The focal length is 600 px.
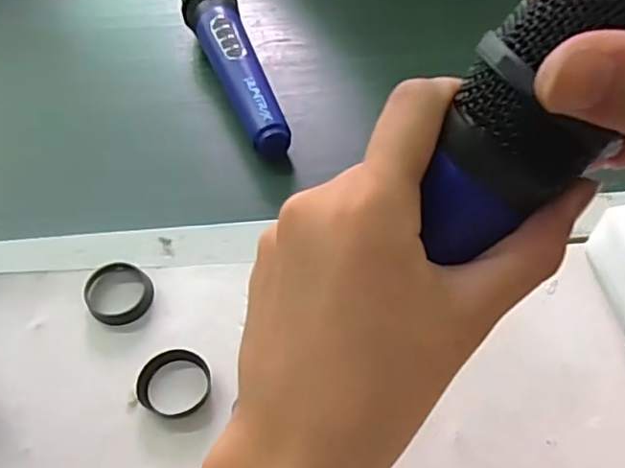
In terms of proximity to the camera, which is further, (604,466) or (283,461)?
(604,466)

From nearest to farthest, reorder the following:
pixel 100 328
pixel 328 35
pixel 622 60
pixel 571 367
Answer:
pixel 622 60 < pixel 571 367 < pixel 100 328 < pixel 328 35

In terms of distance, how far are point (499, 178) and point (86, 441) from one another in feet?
0.997

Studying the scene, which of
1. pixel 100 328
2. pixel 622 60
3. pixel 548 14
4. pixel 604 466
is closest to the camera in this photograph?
pixel 622 60

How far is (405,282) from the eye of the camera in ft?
0.536

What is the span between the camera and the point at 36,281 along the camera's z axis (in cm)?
42.8

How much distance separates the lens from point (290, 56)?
582 mm

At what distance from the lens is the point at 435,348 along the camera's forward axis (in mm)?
167

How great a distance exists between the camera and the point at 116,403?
1.225 ft

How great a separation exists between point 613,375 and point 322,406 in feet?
0.907

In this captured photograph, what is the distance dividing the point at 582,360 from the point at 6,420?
36.7cm

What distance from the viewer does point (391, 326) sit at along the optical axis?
0.163 metres

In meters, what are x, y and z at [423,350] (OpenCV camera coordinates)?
(0.032, 0.033, 0.166)

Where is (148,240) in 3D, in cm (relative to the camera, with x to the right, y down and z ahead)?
(-11.7, 0.7, 44.7)

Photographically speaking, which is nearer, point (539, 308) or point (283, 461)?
point (283, 461)

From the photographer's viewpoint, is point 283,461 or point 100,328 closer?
point 283,461

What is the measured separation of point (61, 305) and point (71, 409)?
0.251ft

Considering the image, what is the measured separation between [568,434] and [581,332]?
2.90 inches

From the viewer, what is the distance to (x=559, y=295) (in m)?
0.398

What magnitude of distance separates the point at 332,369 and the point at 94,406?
10.44 inches

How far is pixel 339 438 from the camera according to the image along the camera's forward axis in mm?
161

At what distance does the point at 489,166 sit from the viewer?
17.1cm

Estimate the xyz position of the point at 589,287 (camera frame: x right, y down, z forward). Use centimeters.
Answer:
(19.0, 3.7, 39.7)
